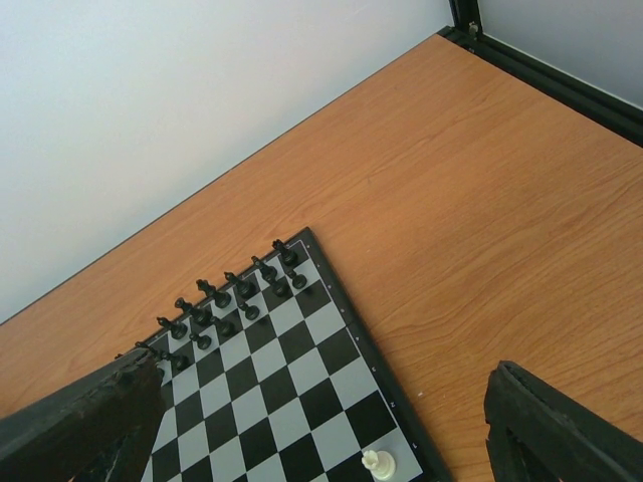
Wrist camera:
Question: Left or right of the gripper: the board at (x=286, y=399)? Answer in a sentence.
Answer: To bring the tool in line with the board, nudge it left.

Question: Please report the distance between the fingertips and the white pawn. Answer in a sentence.
Answer: The straight-line distance between the gripper tips and the white pawn is 8.3 inches.

Question: How far does the board lie from the point of view of this shot? Answer in a sentence.
Answer: The z-distance from the camera to the board is 13.2 inches.

